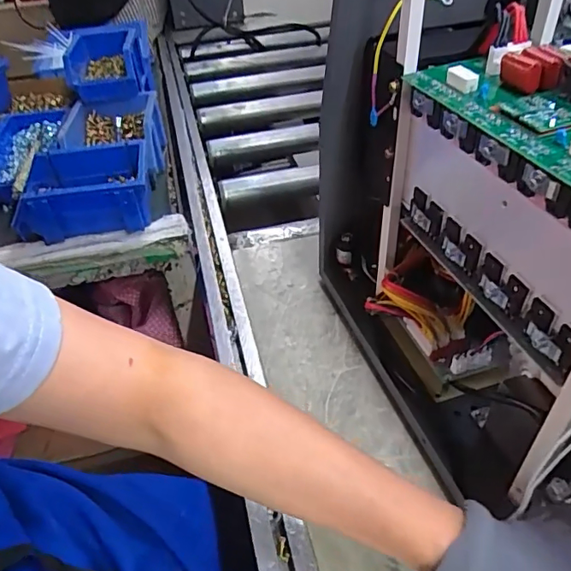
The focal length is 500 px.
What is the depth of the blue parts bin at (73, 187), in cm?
62.0
